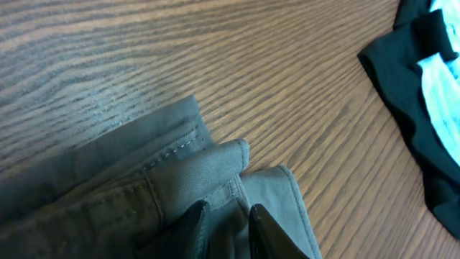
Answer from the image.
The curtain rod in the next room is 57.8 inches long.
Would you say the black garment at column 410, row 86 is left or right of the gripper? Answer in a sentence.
For alignment with the black garment at column 410, row 86, the direction of travel is right.
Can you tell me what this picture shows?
A close-up of dark grey fabric with stitched seams lying on a brown wood-grain surface, with dark tips at the bottom edge and some black and pale blue material at the upper right.
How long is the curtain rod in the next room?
The curtain rod is 57.8 inches long.
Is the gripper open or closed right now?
The gripper looks open, with a gap between its two dark tips.
